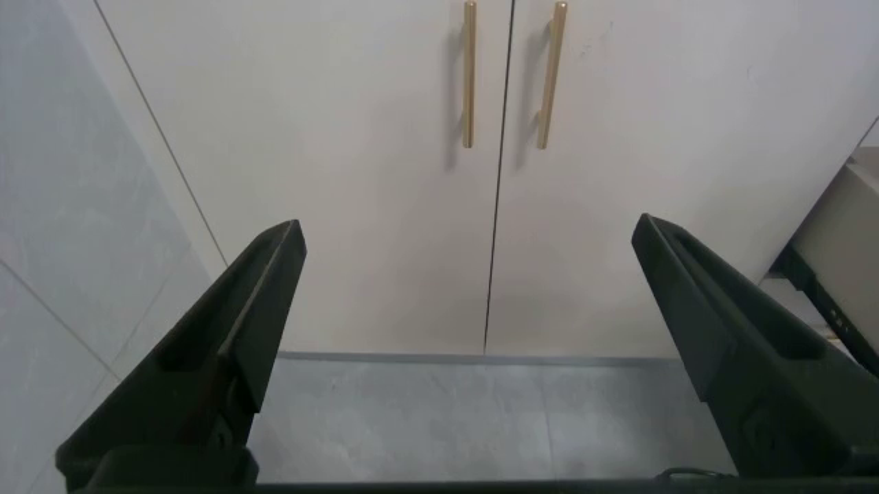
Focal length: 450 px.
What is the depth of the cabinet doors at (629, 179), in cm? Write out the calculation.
Actual size: about 36.6 cm
Opposite edges: (501, 179), (830, 179)
Apparent size = 830 - 501 = 329 px
Distance = focal length * actual size / apparent size = 450 * 36.6 / 329 = 50.1 cm
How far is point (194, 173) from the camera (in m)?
0.492
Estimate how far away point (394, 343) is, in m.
0.711
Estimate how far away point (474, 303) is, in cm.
64.0
